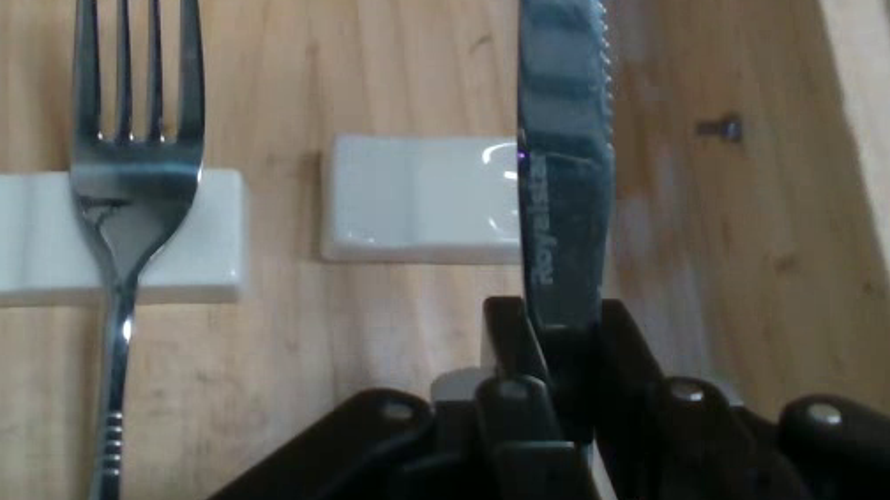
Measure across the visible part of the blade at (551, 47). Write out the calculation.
Real size ≈ 1.3 cm
Endpoints: (520, 47), (606, 47)
Size in the image = 606 - 520 = 86 px
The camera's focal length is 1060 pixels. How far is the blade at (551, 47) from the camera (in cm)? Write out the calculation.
Depth = focal length × real size / size in the image = 1060 × 1.3 / 86 = 16.0 cm
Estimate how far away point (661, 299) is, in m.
0.29
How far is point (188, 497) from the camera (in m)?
0.27
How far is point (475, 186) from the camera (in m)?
0.28
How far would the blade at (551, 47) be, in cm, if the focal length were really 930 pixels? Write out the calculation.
Depth = focal length × real size / size in the image = 930 × 1.3 / 86 = 14.1 cm
